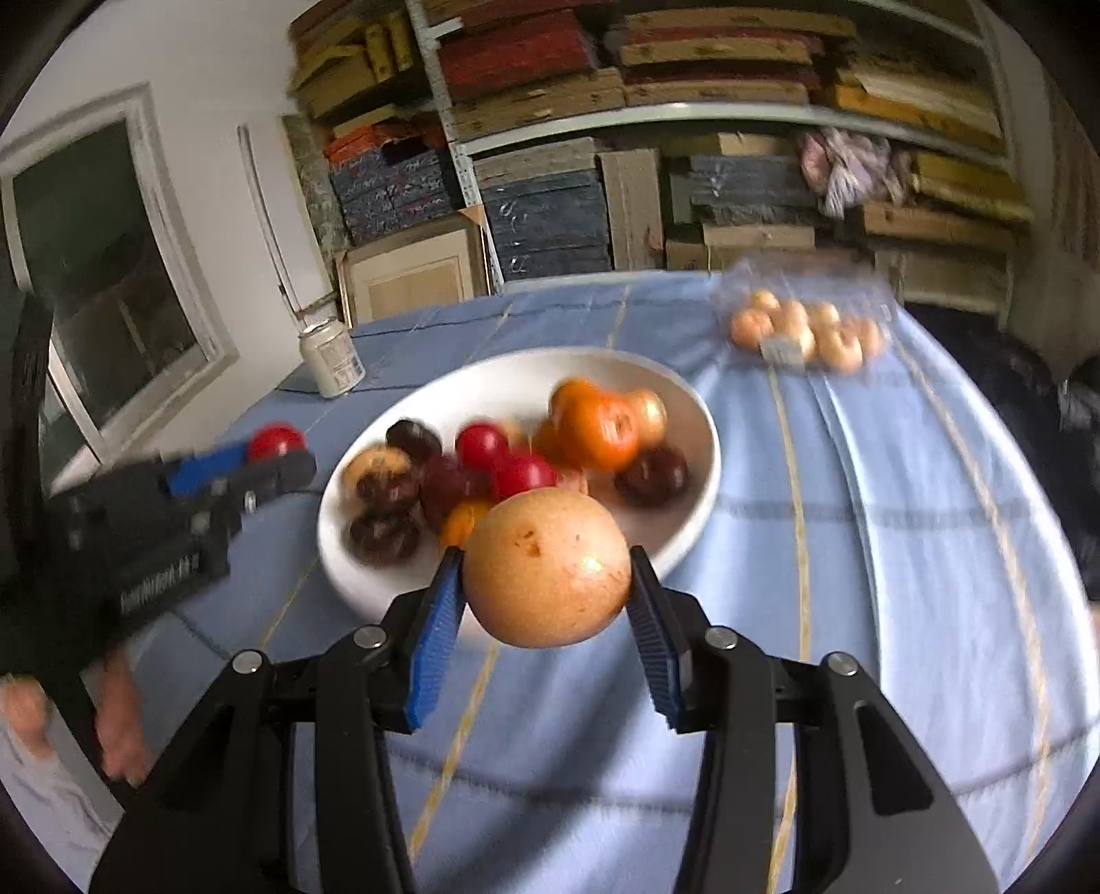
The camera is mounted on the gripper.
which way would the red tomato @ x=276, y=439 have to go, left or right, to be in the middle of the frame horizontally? right
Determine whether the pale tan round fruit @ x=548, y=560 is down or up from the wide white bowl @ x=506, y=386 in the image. down
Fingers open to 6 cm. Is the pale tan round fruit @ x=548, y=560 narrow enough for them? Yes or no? yes
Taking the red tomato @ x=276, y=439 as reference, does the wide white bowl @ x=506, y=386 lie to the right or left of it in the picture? right
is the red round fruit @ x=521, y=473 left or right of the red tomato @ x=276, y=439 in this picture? right
